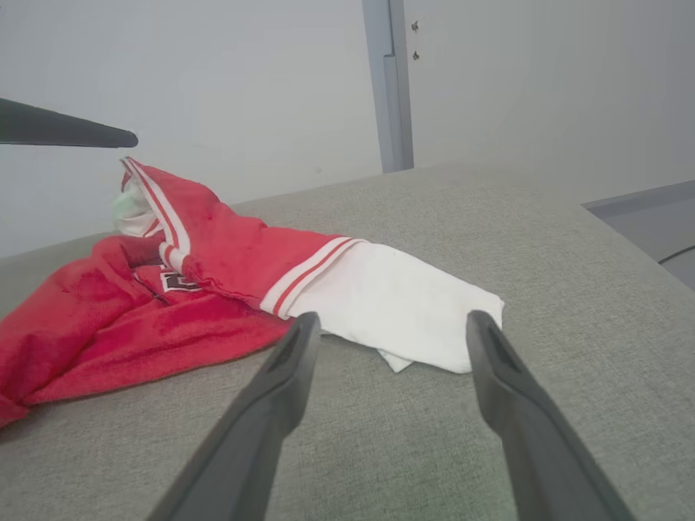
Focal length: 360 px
How far apart, point to point, are pixel (231, 484) and pixel (320, 300)? Answer in cm. Tell me briefly.
=> Approximately 16.3 centimetres.
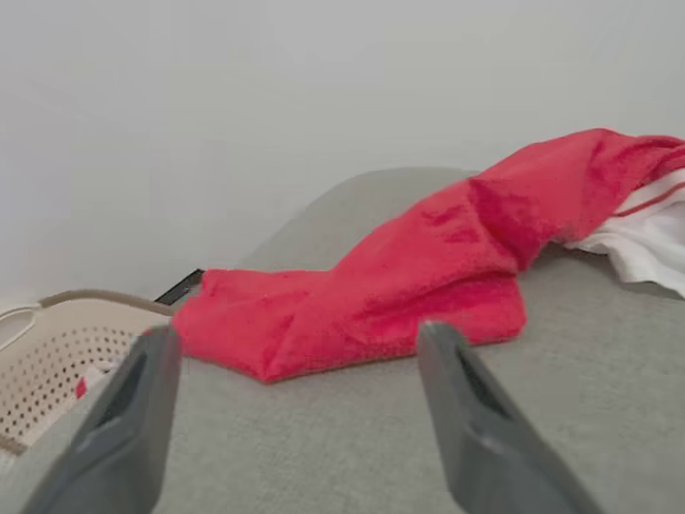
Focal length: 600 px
How far apart, point to point, are pixel (384, 453) and pixel (71, 361)? Answer in cm. Tell me briefly.
=> Approximately 66.6 centimetres.
